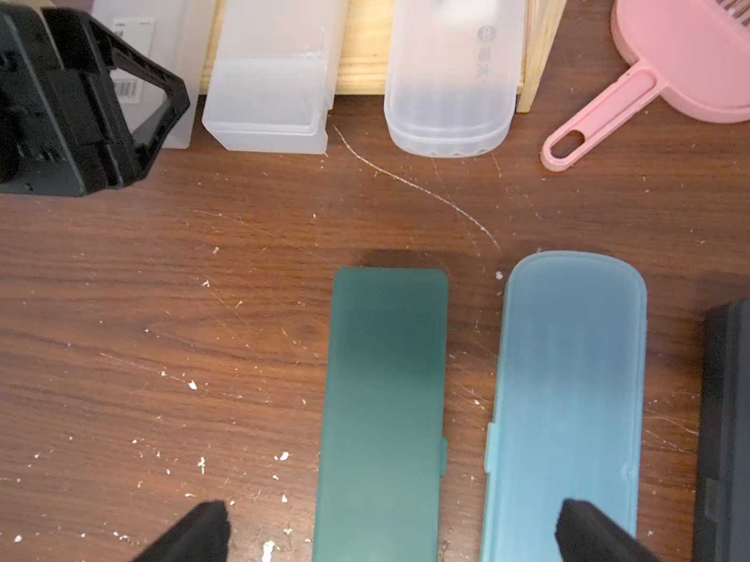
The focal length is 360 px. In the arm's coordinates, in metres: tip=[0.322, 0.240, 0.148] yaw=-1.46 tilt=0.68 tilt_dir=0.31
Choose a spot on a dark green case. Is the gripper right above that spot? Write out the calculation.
Dark green case: at (382, 414)
Where the gripper would land: (409, 456)
Error right in the image: about -0.015 m
Error up in the image: about 0.022 m
Image right, in the arm's axes = (cos(yaw), sin(yaw)) = (cos(-1.46), sin(-1.46)) = (0.111, -0.994)
Image up, in the arm's axes = (-sin(yaw), cos(yaw)) = (0.994, 0.111)
Move = error right * image right + error up * image up = -0.015 * (0.111, -0.994) + 0.022 * (0.994, 0.111) = (0.020, 0.017) m
New position = tip + move = (0.322, 0.240) + (0.020, 0.017) = (0.342, 0.257) m
Length of the move = sqrt(0.020^2 + 0.017^2) = 0.026 m
Lined up (within 0.02 m)? 0.026 >= 0.02, so no
